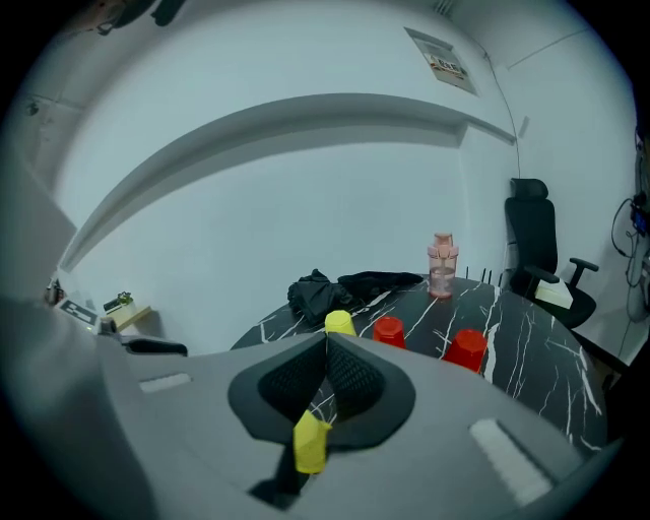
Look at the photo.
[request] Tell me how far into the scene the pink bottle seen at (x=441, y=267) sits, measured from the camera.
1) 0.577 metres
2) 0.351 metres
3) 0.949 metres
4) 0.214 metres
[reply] 2
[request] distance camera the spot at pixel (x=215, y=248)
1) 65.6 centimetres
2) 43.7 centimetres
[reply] 1
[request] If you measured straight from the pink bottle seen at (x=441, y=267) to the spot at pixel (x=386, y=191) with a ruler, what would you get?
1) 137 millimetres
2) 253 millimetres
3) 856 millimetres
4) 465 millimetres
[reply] 4
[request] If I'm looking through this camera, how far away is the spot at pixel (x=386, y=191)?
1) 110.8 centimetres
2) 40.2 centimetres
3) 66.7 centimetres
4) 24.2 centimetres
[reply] 3
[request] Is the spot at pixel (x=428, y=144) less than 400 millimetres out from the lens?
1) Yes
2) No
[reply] 2
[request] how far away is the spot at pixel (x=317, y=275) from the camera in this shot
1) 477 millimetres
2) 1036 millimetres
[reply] 1
